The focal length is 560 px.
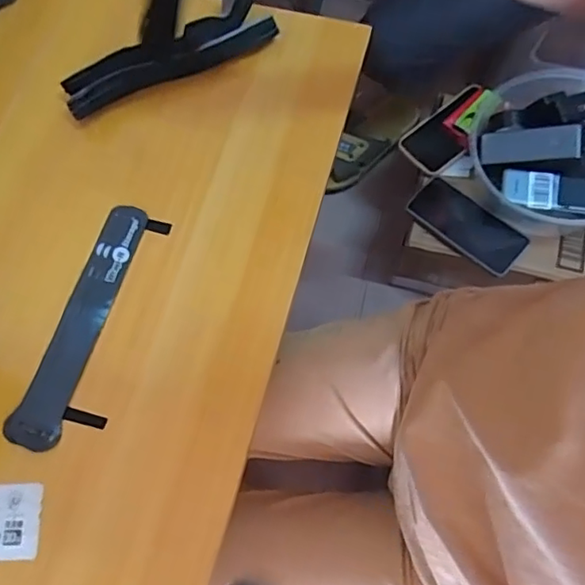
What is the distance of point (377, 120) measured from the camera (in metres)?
1.034

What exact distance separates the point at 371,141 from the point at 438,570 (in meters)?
0.754

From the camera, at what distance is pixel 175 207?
1.595 feet

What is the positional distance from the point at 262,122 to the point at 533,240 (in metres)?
0.474

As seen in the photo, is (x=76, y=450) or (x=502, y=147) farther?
(x=502, y=147)

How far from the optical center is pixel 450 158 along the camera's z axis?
0.818 meters

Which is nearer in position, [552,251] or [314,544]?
[314,544]

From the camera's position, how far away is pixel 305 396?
0.483m

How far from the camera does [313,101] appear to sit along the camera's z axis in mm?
505

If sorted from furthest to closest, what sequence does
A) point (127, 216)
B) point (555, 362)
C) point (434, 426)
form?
point (127, 216)
point (434, 426)
point (555, 362)

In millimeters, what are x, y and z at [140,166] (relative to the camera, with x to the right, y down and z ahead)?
(-135, -113, 488)

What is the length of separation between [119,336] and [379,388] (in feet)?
0.721

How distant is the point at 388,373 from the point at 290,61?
0.971ft

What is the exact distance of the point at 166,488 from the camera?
412 millimetres

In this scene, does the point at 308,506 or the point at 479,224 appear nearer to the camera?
the point at 308,506

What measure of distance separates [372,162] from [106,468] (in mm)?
755

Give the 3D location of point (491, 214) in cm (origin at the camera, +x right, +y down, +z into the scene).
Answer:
(28.5, -11.3, 81.6)

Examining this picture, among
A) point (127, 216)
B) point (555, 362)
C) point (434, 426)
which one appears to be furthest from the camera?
point (127, 216)

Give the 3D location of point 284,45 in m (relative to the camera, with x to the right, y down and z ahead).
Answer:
(-0.007, -0.229, 0.514)

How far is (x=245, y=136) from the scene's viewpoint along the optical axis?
492 mm

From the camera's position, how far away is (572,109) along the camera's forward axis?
76.2cm

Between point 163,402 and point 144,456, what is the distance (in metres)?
0.041

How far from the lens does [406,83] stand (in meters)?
0.828
